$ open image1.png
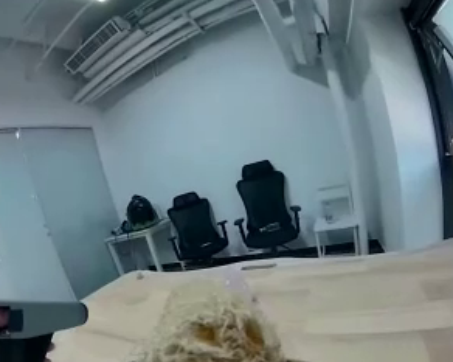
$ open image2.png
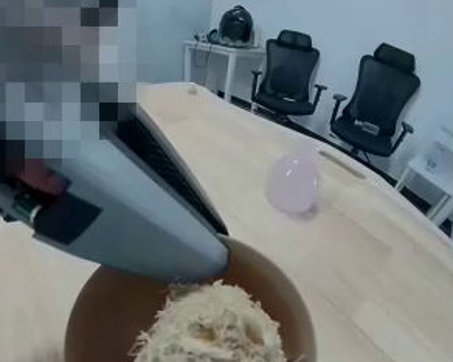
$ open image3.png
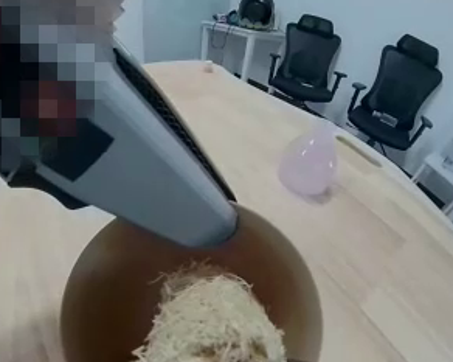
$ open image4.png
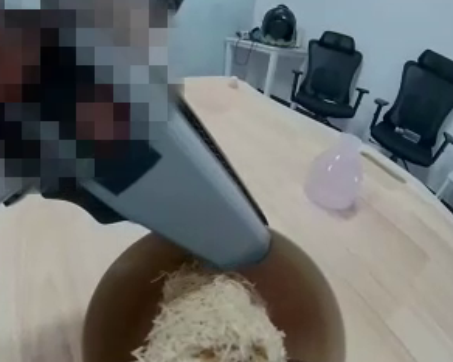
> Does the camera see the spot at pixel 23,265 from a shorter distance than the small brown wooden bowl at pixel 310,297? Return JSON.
{"answer": false}
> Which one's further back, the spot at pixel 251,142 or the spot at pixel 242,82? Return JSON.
{"answer": "spot at pixel 242,82"}
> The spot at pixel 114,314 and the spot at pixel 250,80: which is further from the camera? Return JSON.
{"answer": "spot at pixel 250,80"}
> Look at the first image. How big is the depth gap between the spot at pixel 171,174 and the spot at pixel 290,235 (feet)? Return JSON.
{"answer_ft": 3.1}
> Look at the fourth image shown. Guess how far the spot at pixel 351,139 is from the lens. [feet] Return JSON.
{"answer_ft": 1.0}
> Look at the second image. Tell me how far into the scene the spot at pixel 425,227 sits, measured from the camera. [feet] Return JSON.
{"answer_ft": 1.2}
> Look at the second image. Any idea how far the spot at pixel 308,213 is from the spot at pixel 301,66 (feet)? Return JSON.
{"answer_ft": 7.6}
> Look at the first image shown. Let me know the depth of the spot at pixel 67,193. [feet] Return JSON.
{"answer_ft": 9.0}
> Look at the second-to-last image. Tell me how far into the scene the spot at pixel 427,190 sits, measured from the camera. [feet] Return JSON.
{"answer_ft": 5.8}
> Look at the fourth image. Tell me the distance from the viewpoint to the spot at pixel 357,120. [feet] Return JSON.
{"answer_ft": 7.3}
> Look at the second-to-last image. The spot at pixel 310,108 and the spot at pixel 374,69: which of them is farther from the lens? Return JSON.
{"answer": "spot at pixel 310,108"}
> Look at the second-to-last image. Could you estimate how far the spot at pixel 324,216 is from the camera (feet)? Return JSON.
{"answer_ft": 0.9}
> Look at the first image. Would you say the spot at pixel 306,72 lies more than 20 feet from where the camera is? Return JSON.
{"answer": false}
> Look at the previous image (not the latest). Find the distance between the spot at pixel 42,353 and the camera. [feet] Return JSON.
{"answer_ft": 0.4}
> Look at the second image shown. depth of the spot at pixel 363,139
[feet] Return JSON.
{"answer_ft": 5.7}
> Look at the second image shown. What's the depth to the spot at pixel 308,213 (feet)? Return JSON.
{"answer_ft": 1.1}
